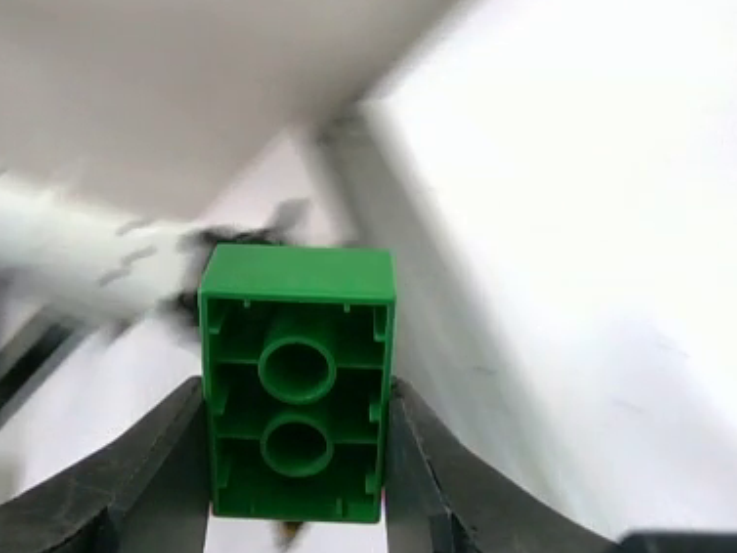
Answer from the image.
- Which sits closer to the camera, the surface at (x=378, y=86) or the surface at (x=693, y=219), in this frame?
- the surface at (x=693, y=219)
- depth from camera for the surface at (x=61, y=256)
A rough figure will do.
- 48 cm
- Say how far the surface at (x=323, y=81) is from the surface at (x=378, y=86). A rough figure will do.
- 6 cm
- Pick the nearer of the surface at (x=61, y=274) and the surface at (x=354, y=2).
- the surface at (x=61, y=274)
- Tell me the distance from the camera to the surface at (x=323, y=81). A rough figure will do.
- 77 cm
